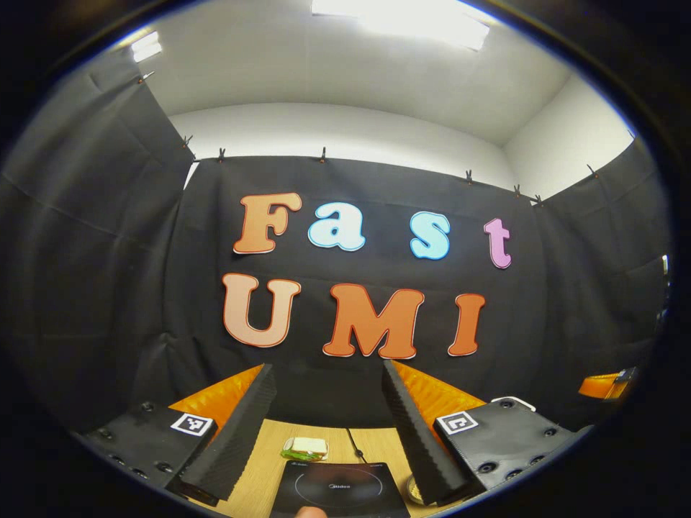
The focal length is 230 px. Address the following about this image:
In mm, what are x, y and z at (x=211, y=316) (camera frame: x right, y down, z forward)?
(-508, 256, 752)

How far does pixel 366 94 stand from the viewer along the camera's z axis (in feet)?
7.363

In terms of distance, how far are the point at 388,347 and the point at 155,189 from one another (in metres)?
1.172

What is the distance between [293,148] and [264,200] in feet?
5.753

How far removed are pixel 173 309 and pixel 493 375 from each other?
1.355 m

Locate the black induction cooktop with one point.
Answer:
(337, 493)

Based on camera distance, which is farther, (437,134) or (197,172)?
(437,134)

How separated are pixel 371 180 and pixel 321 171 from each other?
248mm

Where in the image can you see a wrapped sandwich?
(304,448)

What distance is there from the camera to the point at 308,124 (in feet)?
7.792

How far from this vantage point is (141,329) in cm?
52.8

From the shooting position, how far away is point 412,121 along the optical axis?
248.1 centimetres

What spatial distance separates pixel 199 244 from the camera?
2.743 feet

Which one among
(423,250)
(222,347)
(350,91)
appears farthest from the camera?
(350,91)

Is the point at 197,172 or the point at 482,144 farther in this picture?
the point at 482,144

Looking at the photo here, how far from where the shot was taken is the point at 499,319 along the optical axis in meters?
0.798

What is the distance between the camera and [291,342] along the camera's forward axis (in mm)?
740

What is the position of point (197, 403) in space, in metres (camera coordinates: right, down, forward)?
(-0.070, 0.082, 0.073)

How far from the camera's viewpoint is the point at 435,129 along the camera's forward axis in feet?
8.134

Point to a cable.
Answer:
(359,453)
